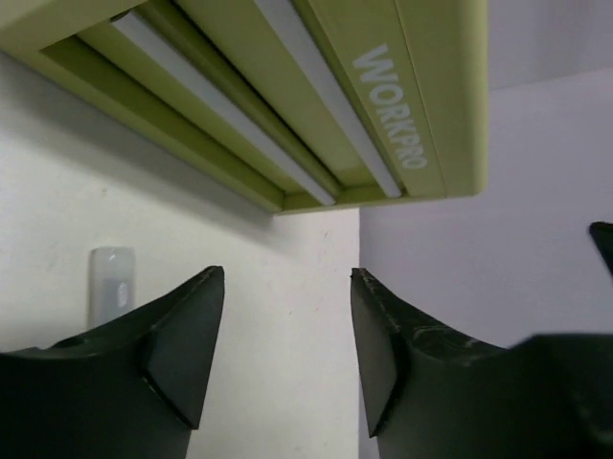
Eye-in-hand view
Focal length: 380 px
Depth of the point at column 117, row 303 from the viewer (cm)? That's 22.1 centimeters.
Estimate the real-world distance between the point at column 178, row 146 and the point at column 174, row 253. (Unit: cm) approx 7.6 centimeters
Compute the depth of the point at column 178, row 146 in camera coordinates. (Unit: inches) Maybe 10.3 inches.
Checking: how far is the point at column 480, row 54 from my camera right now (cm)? Roughly 17.0 centimeters.
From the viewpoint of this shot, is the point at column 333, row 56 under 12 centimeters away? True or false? false
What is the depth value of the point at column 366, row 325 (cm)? About 11.2 centimeters.
